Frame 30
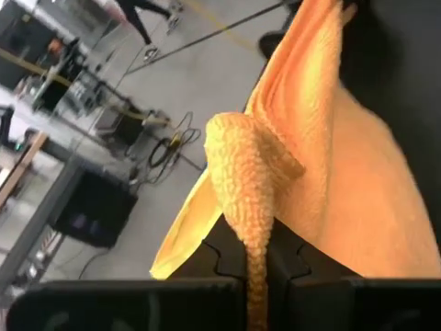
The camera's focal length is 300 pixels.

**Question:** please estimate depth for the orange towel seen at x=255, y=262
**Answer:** 0.08 meters.

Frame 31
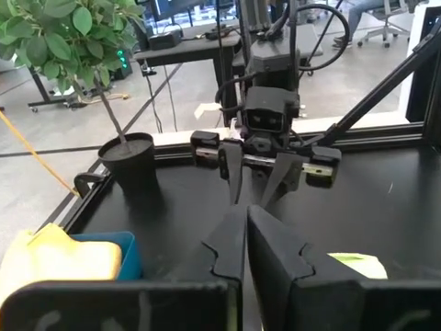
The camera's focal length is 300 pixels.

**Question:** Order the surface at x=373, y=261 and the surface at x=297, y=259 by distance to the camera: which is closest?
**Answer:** The surface at x=297, y=259.

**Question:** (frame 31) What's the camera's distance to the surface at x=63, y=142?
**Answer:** 2.81 meters.

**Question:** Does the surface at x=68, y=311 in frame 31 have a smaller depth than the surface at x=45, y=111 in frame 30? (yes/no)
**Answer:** Yes.

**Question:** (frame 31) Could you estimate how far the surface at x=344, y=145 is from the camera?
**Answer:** 0.68 meters.

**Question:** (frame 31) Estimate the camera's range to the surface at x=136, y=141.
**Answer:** 0.67 meters.

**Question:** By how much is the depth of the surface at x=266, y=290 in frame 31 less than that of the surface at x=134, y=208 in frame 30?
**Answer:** 2.25 meters.

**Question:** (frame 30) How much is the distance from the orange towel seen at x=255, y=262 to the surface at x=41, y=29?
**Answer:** 2.68 meters.

